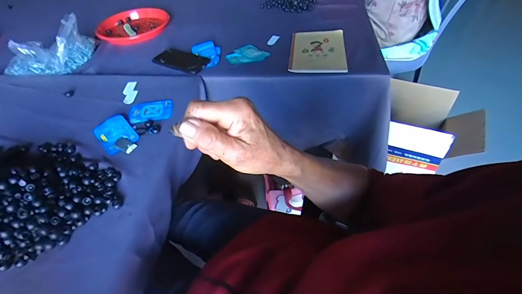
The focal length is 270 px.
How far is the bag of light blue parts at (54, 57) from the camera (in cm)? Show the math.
Endpoints: (4, 73), (87, 36)
Actual size ≈ 24.7 cm
Size in pixels = √((87 − 4)² + (73 − 36)²) = 91 px
Distance from the camera = focal length × actual size / size in pixels = 270 × 24.7 / 91 = 73.3 cm
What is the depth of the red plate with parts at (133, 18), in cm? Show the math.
Endpoints: (95, 35), (170, 18)
Actual size ≈ 25.2 cm
Size in pixels = √((170 − 95)² + (35 − 18)²) = 77 px
Distance from the camera = focal length × actual size / size in pixels = 270 × 25.2 / 77 = 88.4 cm
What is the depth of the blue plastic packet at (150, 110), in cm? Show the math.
Endpoints: (128, 114), (173, 108)
Actual size ≈ 10.0 cm
Size in pixels = √((173 − 128)² + (114 − 108)²) = 45 px
Distance from the camera = focal length × actual size / size in pixels = 270 × 10.0 / 45 = 60.0 cm
